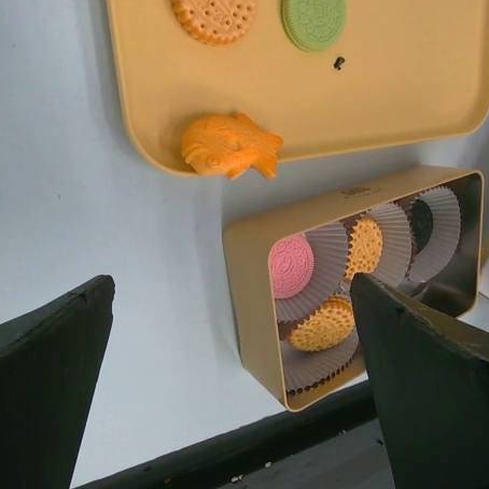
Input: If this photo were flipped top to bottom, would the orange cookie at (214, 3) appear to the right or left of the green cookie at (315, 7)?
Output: left
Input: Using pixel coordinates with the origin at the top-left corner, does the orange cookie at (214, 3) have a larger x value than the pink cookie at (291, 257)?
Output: no
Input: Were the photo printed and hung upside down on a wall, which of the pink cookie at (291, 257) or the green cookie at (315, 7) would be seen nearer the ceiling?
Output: the pink cookie
